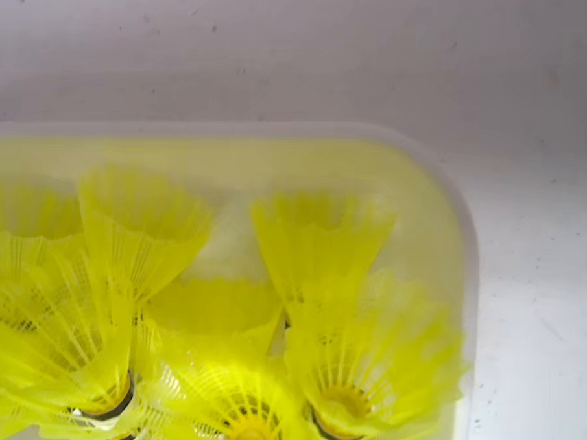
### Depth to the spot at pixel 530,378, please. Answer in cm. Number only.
23.3

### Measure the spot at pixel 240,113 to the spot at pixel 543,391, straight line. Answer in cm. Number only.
20.0

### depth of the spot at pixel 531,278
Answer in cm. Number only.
23.4

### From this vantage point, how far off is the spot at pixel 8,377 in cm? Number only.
14.7

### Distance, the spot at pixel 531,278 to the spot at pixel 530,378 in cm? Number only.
4.7

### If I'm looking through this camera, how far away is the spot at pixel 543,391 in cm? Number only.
23.3

